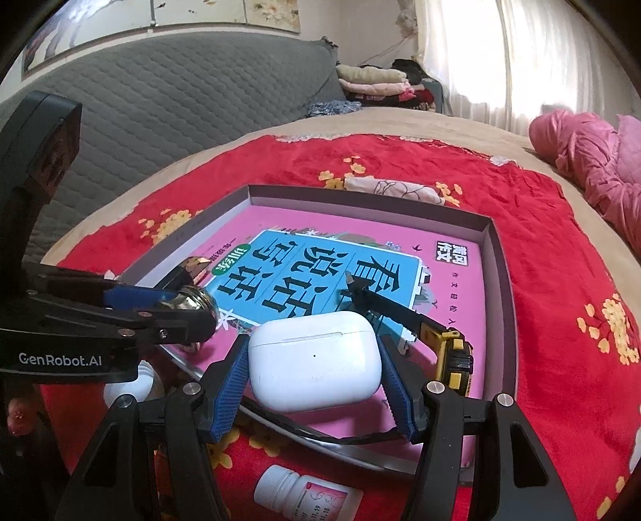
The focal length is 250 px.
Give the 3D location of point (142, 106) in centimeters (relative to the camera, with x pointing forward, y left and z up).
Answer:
(50.3, 55.6, 53.8)

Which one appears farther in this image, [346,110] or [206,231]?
[346,110]

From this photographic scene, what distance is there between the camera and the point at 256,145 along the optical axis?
60.4 cm

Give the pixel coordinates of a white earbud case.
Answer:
(315, 358)

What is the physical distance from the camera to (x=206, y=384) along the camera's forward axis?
0.077m

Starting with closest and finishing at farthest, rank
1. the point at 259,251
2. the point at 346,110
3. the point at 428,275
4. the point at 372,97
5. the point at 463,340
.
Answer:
the point at 463,340
the point at 428,275
the point at 259,251
the point at 346,110
the point at 372,97

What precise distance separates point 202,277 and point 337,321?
16.0cm

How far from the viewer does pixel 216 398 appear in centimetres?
7.2

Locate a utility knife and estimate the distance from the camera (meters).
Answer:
(405, 316), 0.134 meters

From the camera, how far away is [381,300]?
147 millimetres

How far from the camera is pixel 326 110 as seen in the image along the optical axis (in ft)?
3.799

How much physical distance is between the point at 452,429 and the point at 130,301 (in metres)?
0.181

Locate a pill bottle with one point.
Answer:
(304, 495)

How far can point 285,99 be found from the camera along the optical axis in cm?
103.3

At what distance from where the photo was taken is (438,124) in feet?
2.815

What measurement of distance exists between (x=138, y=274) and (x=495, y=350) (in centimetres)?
30.2

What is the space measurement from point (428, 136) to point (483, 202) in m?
0.499

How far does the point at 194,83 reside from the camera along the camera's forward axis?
0.625 metres

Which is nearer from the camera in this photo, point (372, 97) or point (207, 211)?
point (207, 211)

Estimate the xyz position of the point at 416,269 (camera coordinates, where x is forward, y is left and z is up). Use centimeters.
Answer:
(19.4, -8.4, 0.5)
